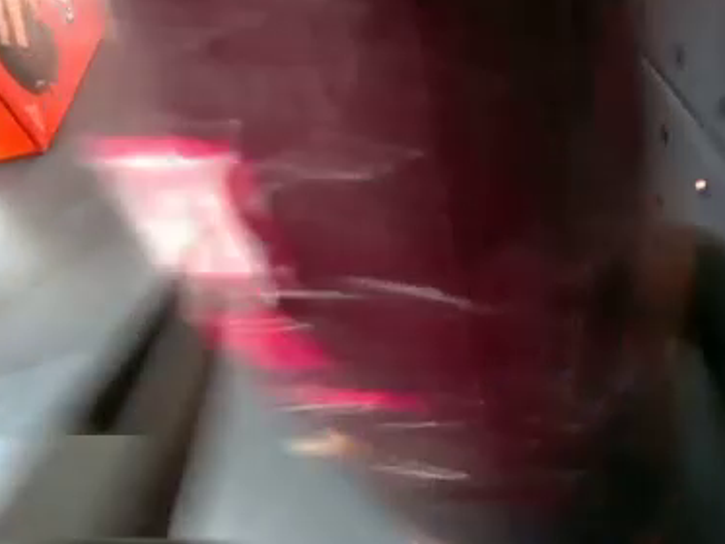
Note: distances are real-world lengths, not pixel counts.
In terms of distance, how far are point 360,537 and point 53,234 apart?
208 mm

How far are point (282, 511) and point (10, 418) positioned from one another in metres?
0.116

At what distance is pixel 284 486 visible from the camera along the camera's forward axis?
0.197 metres

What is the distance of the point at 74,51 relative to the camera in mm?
374

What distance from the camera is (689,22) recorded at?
0.172 metres

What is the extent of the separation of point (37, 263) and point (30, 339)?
0.140ft

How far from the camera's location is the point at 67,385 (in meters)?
0.242

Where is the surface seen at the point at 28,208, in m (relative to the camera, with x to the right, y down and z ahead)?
(-0.161, -0.031, 0.318)

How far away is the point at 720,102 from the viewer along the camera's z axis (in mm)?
164

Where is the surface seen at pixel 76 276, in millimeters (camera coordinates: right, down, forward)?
(-121, 2, 280)

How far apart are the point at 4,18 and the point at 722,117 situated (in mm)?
322

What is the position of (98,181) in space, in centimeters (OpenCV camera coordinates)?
(-12.8, -4.4, 31.8)

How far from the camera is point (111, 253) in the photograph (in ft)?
0.926

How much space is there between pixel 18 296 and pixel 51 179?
2.89 inches

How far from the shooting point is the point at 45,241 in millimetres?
300

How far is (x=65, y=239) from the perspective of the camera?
0.298 meters

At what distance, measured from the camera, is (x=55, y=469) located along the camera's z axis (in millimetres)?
76

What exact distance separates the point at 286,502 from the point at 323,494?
11mm
